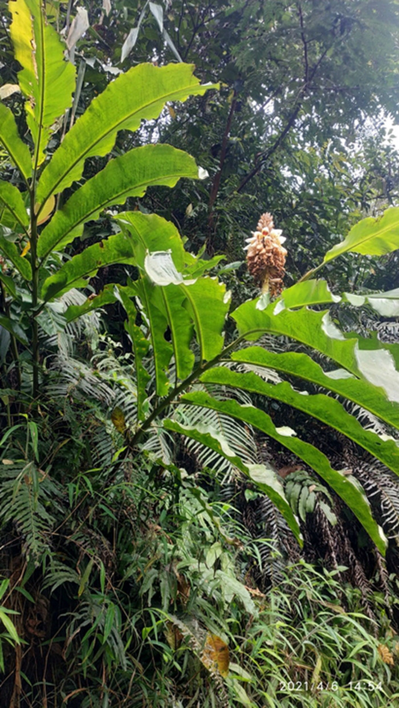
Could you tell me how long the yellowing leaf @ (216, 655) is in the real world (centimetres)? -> 9.9cm.
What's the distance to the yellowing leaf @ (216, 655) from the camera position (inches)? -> 42.1in.
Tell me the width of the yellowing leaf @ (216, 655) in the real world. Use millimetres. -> 61mm.
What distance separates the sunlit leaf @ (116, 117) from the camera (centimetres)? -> 97.1cm.
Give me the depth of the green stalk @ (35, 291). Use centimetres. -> 109.5cm.
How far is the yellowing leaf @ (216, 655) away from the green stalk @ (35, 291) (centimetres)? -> 87.5cm.
